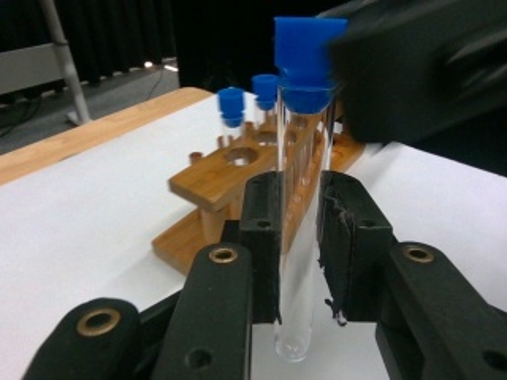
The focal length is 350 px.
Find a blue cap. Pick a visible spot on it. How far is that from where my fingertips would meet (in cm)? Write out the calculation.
Where the fingertips would meet: at (297, 213), depth ≈ 11.4 cm
Blue cap: at (232, 95), depth ≈ 19.7 cm
Forward = object depth − fingertip depth = 19.7 − 11.4 = 8.3 cm
Right of the fingertips ≈ -3.0 cm
Down from the fingertips ≈ -6.2 cm
Distance = √(forward² + right² + down²) = √(8.3² + (-3.0)² + (-6.2)²) = 10.8 cm
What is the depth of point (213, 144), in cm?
39.6
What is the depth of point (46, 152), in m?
0.41
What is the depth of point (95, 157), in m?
0.37
